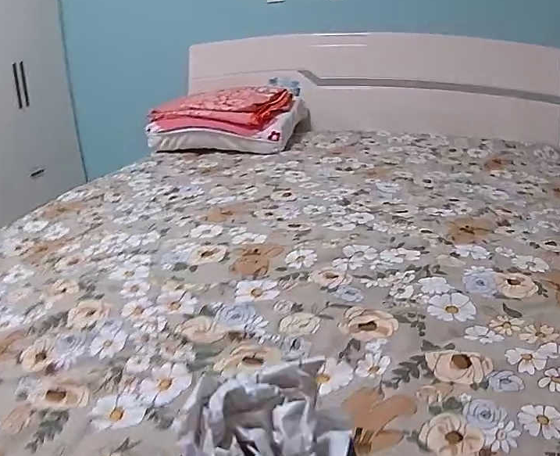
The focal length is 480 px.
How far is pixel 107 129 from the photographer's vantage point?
2670 mm

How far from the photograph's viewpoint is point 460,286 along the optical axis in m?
0.78

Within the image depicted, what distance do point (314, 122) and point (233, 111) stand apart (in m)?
0.45

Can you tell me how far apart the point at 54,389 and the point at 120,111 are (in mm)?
2288

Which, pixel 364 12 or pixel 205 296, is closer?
pixel 205 296

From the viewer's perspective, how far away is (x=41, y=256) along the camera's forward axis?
1074 mm

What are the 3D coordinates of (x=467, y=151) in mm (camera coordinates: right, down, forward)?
(707, -318, 1729)

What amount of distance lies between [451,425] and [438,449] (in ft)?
0.13

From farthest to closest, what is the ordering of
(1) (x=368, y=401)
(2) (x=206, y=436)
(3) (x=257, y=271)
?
(3) (x=257, y=271) → (1) (x=368, y=401) → (2) (x=206, y=436)

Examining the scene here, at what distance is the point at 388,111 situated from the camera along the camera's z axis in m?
2.03

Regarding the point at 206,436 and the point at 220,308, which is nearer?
the point at 206,436

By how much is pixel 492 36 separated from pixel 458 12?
17.4 cm

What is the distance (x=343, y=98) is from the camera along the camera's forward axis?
6.862 feet

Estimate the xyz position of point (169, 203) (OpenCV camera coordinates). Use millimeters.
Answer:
(-318, -76, 1367)

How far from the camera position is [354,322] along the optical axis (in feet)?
2.25

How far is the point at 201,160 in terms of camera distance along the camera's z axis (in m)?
1.90

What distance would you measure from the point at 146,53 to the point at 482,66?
5.458 feet

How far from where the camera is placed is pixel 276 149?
1843 millimetres

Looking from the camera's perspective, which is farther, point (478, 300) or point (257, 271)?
point (257, 271)

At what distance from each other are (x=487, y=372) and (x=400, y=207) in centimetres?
67.4

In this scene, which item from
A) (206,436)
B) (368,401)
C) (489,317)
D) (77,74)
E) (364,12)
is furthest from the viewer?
(77,74)

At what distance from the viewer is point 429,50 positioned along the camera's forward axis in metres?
1.92

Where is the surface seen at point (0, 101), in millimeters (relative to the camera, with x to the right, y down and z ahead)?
(-1442, -746, 2172)
